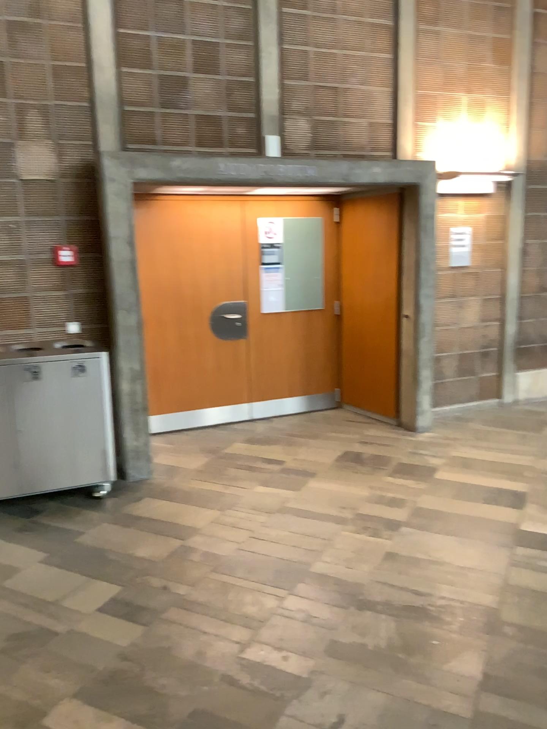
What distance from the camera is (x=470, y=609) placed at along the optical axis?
2689mm

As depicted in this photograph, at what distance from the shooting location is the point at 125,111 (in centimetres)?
423

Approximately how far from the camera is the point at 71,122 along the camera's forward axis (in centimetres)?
413

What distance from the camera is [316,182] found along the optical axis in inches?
182

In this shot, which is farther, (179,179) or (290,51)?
(290,51)

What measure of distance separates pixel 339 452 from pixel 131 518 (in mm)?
1754

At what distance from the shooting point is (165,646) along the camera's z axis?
8.22 ft

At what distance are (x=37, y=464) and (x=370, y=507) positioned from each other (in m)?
2.12

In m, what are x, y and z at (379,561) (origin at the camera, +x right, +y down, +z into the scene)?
(0.55, 1.06, 3.12)

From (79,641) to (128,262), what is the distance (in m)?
2.41

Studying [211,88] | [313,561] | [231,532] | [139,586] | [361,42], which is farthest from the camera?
[361,42]

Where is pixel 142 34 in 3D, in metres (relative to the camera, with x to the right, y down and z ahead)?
(-0.90, -2.24, 4.20)

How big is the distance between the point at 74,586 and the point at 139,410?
1.49m

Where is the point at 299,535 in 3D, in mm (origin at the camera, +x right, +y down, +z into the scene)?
(152, 1016, 3430)

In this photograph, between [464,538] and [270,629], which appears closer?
[270,629]

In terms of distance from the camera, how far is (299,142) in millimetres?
4750

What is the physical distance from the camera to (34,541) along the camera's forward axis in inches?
135

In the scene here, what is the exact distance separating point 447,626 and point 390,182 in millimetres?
3396

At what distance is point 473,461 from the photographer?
4480 mm

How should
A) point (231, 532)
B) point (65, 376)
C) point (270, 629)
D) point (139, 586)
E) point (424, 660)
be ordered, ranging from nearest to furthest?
1. point (424, 660)
2. point (270, 629)
3. point (139, 586)
4. point (231, 532)
5. point (65, 376)

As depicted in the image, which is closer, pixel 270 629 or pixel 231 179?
pixel 270 629

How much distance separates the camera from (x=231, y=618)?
268 centimetres

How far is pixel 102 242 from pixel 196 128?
3.58 feet
